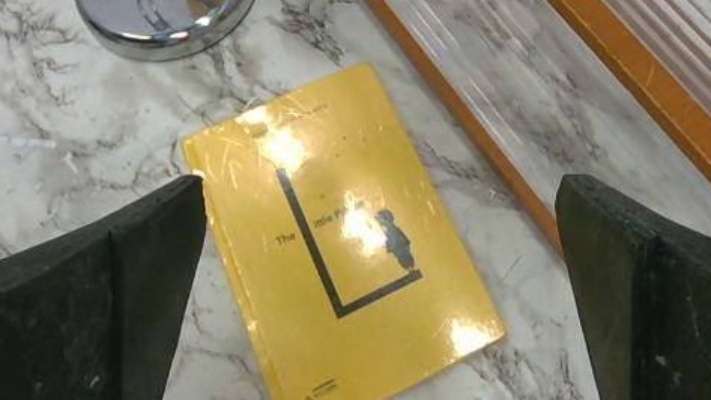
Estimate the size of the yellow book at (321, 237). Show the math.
True size ≈ 21.3 cm
Endpoints: (256, 106), (398, 390)
Size in pixels = √((398 − 256)² + (390 − 106)²) = 318 px
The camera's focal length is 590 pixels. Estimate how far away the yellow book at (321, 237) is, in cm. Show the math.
Depth = focal length × true size / size in pixels = 590 × 21.3 / 318 = 39.5 cm
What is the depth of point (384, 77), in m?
0.45
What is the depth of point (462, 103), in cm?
41.9
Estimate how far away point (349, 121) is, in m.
0.42
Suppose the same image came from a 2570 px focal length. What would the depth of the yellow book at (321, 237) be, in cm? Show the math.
Depth = focal length × true size / size in pixels = 2570 × 21.3 / 318 = 172.1 cm
